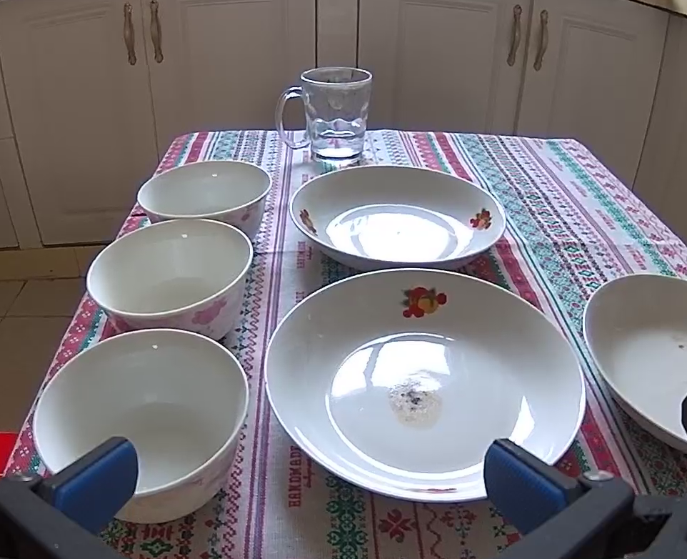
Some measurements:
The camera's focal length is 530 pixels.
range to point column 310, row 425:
27.1 centimeters.
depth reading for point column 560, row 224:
49.7 centimeters.
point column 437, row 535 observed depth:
23.5 centimeters.
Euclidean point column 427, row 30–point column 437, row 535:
106.0 centimeters.
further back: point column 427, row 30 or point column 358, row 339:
Point column 427, row 30.
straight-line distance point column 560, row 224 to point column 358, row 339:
27.6 centimeters.
